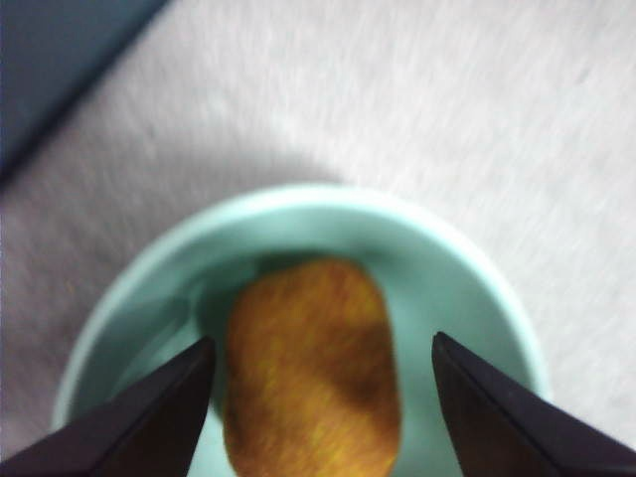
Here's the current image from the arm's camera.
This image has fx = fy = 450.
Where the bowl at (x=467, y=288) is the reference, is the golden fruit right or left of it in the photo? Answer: left
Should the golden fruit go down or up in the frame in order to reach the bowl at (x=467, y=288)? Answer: up
